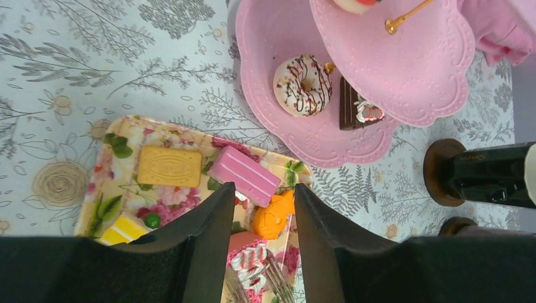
If a marble started at the floral tray at column 114, row 189 and rolled straight toward the right edge of the photo, would it cross the photo's centre line?

yes

If the donut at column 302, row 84 were in the middle of the frame, which direction, left or right, would the camera turn to put the yellow biscuit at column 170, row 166 there instead?

left

To move the yellow biscuit onto the spot of the donut by the shortest path, which way does it go in the image, right or left?

right

In standard image coordinates, is the x value of the floral tray at column 114, row 189 less than half the image width?

yes

If this image were a map with north pointing up, which of the yellow biscuit or the donut would lie further north?

the donut

